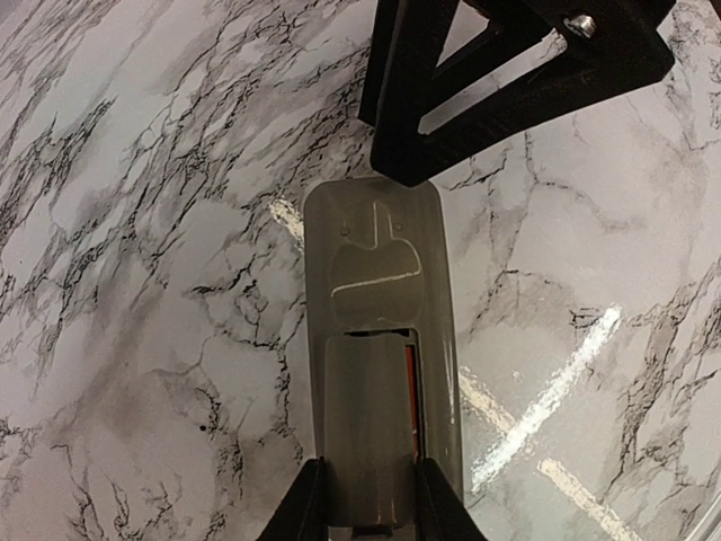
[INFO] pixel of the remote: (377, 259)
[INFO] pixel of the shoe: no shoe in this image
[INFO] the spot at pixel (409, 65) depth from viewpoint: 8 cm
